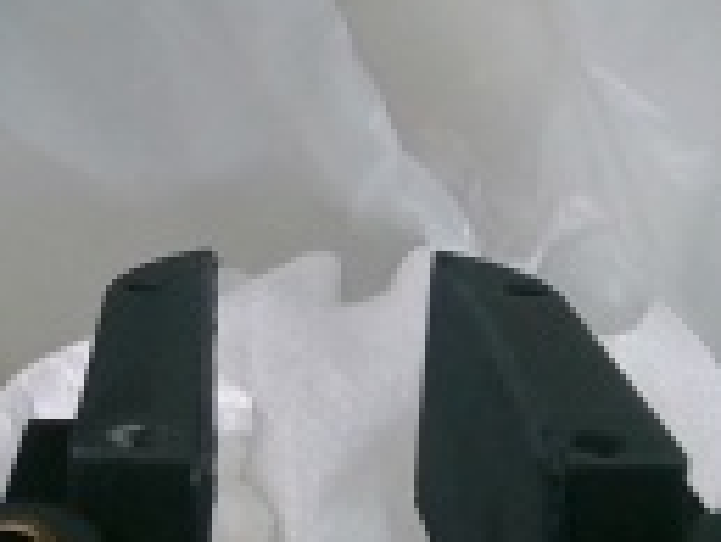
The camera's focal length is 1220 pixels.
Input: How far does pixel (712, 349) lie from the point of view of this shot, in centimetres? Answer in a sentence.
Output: Pixel (712, 349) lies at roughly 28.0 cm from the camera.
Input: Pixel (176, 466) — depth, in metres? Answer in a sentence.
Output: Pixel (176, 466) sits 0.073 m from the camera.
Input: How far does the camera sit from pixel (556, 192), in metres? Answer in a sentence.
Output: From the viewpoint of this photo, pixel (556, 192) is 0.306 m away.
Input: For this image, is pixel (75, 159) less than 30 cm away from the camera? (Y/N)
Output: Y
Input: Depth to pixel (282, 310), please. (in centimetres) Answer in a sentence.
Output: The distance from the camera to pixel (282, 310) is 26.6 cm.
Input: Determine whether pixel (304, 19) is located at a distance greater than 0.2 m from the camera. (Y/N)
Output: Y
